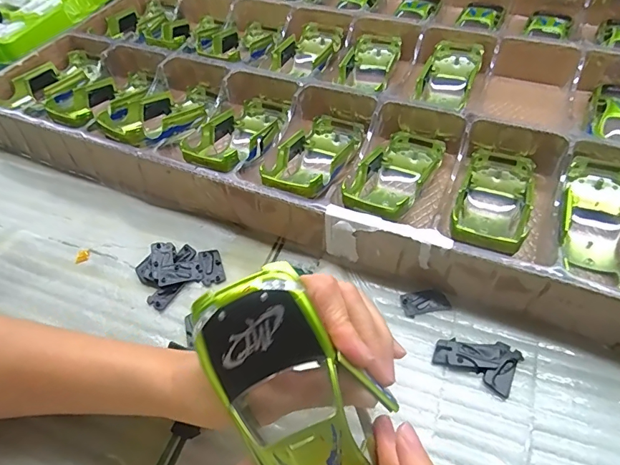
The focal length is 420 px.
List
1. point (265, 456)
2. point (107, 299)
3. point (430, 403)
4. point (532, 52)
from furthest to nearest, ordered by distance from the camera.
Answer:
point (532, 52) > point (107, 299) > point (430, 403) > point (265, 456)

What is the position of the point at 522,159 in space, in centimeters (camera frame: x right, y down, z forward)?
(18.7, -6.4, 37.5)

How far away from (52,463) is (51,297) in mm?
129

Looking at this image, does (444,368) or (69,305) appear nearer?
(444,368)

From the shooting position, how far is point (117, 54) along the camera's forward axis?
0.495 meters

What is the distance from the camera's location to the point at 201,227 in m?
0.372

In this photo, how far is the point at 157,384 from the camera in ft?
0.740

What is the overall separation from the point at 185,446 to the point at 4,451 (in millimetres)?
116

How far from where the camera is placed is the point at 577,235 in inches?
13.15

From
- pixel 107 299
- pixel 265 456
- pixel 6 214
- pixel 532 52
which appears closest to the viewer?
pixel 265 456

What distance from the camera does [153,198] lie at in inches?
15.42

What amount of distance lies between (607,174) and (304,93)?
0.274 metres

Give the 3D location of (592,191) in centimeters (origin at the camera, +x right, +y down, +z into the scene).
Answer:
(23.2, -3.4, 34.9)

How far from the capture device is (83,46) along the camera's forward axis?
20.31 inches

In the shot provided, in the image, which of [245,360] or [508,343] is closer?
[245,360]

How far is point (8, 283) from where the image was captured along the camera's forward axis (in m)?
0.346

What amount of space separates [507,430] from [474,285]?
9.1 centimetres

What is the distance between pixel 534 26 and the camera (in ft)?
1.609

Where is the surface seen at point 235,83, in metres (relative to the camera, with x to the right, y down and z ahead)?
(-0.078, -0.158, 0.448)

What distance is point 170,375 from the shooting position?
8.91 inches

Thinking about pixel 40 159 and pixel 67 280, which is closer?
pixel 67 280

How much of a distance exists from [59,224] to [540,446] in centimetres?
41.0

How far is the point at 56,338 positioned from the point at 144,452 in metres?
0.088
